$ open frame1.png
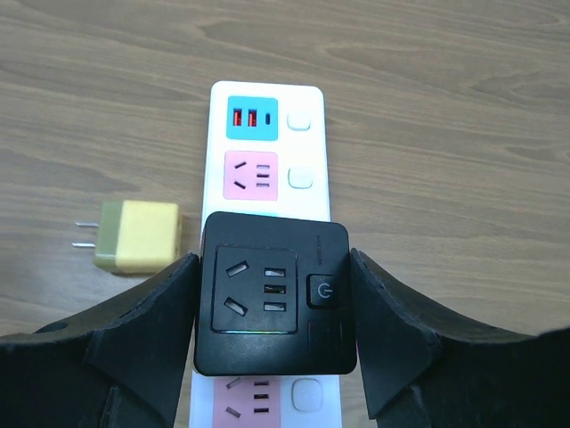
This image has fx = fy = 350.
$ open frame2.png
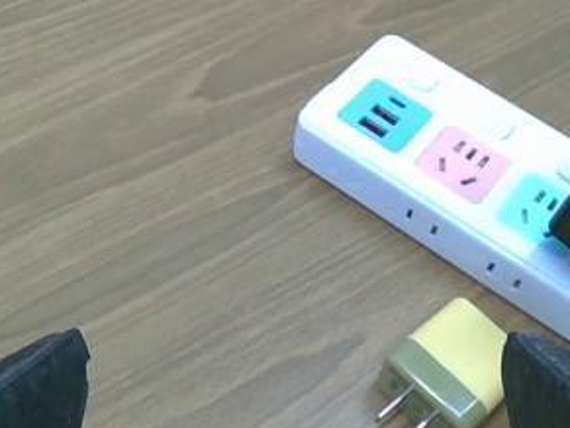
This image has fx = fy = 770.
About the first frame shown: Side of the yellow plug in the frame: left.
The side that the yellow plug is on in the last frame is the right.
